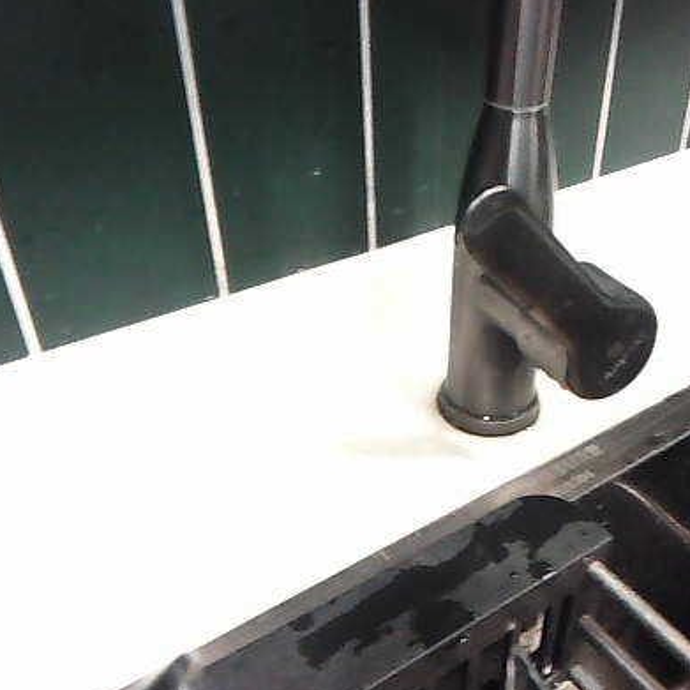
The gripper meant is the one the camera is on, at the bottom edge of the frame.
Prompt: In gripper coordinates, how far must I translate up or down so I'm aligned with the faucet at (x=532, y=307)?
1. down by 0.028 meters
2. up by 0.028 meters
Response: 1

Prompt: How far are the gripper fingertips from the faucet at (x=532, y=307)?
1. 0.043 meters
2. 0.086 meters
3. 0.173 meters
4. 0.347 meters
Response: 3

